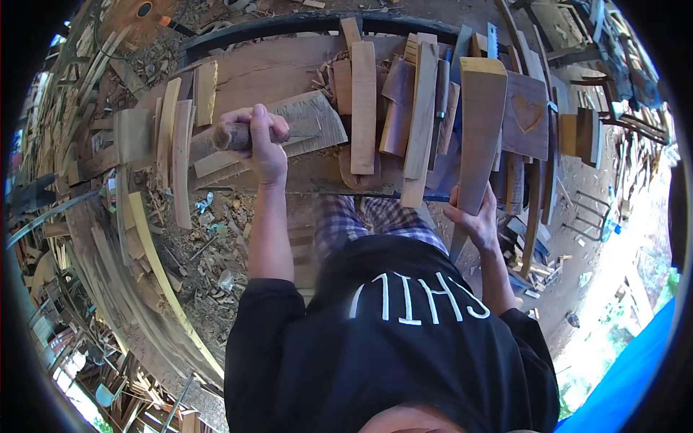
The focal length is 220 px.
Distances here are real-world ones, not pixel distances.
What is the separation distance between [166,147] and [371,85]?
1.780 feet

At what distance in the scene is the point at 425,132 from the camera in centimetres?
41.5

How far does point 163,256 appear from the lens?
144.2 centimetres

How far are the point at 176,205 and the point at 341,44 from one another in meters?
0.580

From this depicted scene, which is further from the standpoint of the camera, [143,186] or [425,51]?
[143,186]

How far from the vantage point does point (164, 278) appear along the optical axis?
1.392 meters

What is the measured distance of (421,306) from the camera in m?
0.226

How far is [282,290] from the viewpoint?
0.328 meters

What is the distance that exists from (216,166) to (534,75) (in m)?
0.926

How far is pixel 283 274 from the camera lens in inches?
13.24

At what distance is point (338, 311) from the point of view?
0.223 meters

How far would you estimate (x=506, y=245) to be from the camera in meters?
1.250

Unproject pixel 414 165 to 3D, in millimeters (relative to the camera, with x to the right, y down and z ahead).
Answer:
(139, -107, 434)

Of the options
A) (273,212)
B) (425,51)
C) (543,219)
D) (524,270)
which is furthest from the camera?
(524,270)

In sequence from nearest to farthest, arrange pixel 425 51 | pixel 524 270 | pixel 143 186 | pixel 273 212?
pixel 273 212 < pixel 425 51 < pixel 524 270 < pixel 143 186

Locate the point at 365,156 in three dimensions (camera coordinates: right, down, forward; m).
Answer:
(0.038, -0.127, 0.454)

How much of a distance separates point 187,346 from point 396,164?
9.526ft

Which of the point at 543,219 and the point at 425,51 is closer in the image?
the point at 425,51

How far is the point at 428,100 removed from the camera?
394 millimetres

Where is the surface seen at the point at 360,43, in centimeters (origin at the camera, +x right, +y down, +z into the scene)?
(3.1, -40.3, 39.7)

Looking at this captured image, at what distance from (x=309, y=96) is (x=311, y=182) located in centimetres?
20.9

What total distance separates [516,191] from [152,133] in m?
1.074
